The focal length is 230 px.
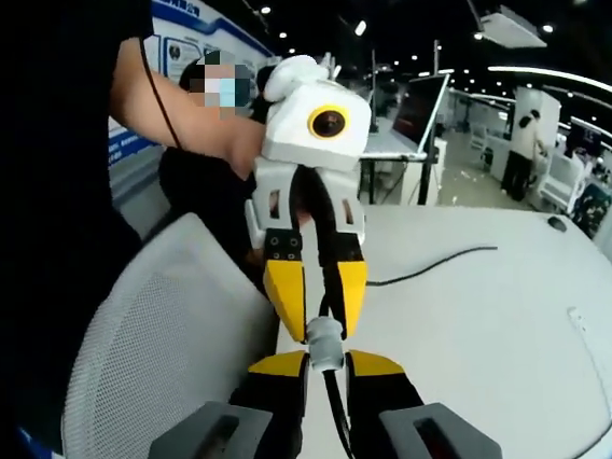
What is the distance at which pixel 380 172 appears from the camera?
97.33 inches

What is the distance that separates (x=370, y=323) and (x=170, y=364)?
274mm

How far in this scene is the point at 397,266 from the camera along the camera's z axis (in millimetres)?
396

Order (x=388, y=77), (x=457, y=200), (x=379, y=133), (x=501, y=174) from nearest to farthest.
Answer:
(x=379, y=133)
(x=457, y=200)
(x=501, y=174)
(x=388, y=77)

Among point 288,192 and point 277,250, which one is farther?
point 288,192

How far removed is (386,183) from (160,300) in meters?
2.44

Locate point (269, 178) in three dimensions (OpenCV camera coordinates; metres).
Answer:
(-0.026, -0.037, 0.160)

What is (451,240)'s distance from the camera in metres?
0.45

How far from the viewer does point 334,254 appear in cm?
14.6

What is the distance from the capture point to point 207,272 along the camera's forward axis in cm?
31.0

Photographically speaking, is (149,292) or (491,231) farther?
(491,231)

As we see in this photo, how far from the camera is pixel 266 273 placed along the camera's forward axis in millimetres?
130

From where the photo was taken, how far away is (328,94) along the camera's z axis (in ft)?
0.40

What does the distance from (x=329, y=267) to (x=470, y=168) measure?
453.8 cm

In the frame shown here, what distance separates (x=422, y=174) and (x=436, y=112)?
0.27 m

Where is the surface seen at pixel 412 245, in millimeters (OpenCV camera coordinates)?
(225, 31, 447)

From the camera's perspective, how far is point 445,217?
540 millimetres
